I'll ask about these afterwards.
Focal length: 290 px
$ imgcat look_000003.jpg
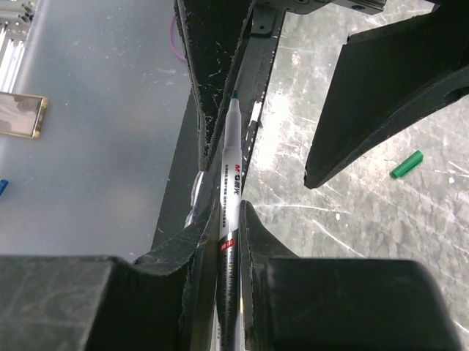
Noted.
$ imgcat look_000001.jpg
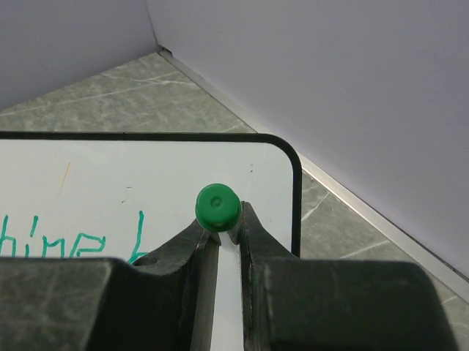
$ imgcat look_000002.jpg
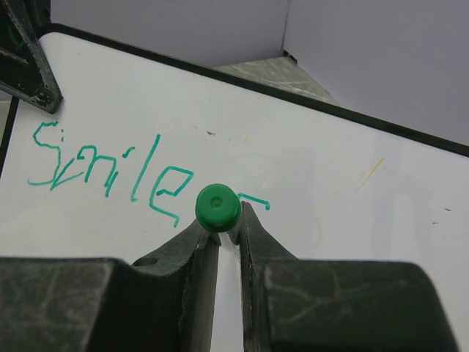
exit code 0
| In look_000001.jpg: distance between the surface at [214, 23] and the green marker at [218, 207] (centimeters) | 46.7 |
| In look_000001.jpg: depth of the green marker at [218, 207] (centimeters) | 9.2 |
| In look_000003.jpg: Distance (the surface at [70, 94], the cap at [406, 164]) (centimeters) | 55.9 |
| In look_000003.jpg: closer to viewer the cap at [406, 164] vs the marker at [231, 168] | marker |
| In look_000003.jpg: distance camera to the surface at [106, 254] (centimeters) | 45.4 |
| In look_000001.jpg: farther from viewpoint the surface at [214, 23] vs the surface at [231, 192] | surface at [214, 23] |
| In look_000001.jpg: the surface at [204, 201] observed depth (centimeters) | 9.3 |
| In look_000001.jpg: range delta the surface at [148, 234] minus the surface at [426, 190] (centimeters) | -12.2 |
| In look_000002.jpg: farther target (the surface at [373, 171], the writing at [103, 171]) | writing at [103, 171] |
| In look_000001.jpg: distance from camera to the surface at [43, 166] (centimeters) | 20.3 |
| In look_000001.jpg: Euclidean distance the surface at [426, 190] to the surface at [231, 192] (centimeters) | 30.6 |
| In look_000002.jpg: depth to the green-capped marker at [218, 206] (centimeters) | 9.3 |
